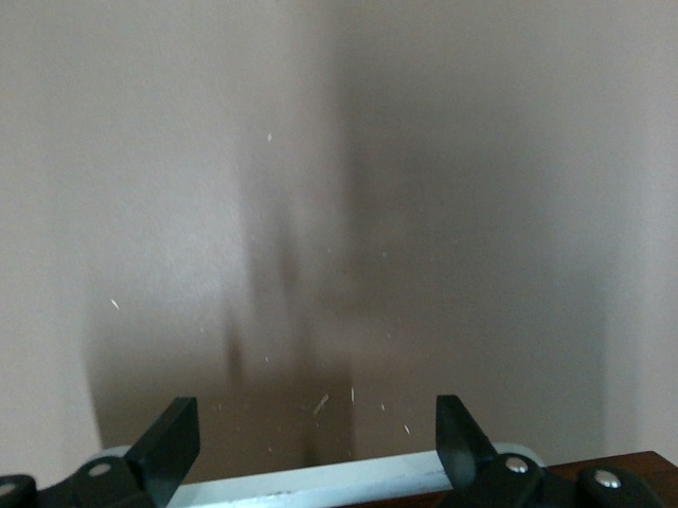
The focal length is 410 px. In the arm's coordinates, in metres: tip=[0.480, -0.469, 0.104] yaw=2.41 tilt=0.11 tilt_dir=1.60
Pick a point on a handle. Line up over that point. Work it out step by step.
Handle: at (319, 479)
Spot straight below the gripper: (314, 324)
Gap right in the image ≈ 0.000 m
Gap up in the image ≈ -0.015 m
Image right, in the arm's axes = (cos(yaw), sin(yaw)) = (cos(2.41), sin(2.41)) = (-0.744, 0.668)
Image up, in the arm's axes = (-sin(yaw), cos(yaw)) = (-0.668, -0.744)
Move = gap right × image right + gap up × image up = 0.000 × (-0.744, 0.668) + (-0.015) × (-0.668, -0.744) = (0.010, 0.011) m
New position = tip + move = (0.480, -0.469) + (0.010, 0.011) = (0.490, -0.458) m
Length of the move = √(0.010² + 0.011²) = 0.015 m
Lined up before the move (within 0.02 m)? 0.015 < 0.02, so yes
